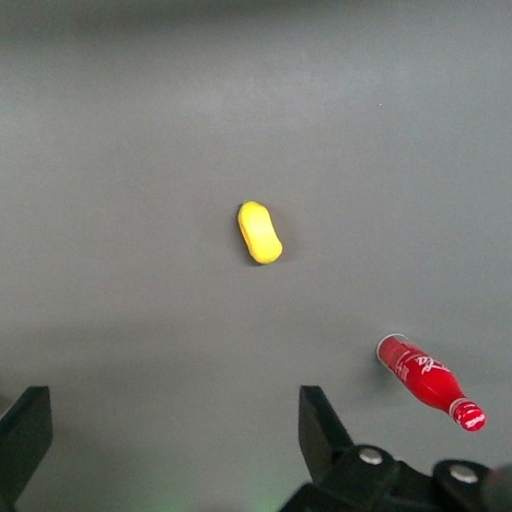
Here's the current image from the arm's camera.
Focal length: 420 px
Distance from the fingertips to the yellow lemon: 40.4 centimeters.
